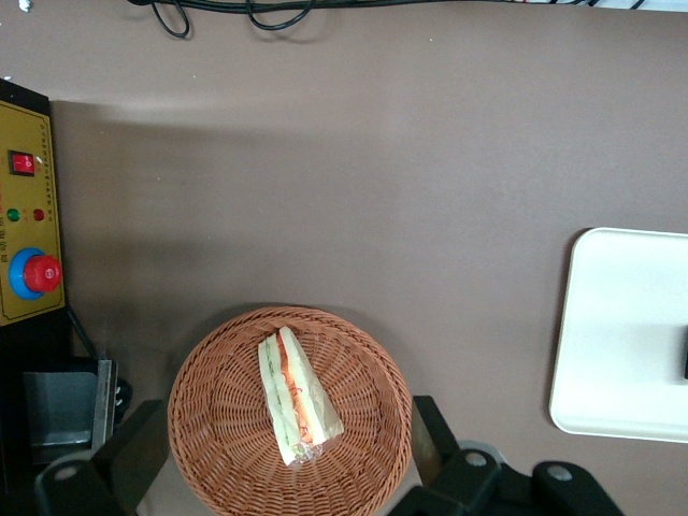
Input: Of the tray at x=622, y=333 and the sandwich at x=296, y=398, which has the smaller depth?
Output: The sandwich is closer to the camera.
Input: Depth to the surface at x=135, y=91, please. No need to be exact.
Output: Depth: 50 centimeters.
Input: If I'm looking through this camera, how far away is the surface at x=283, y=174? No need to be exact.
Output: Depth: 51 centimeters.
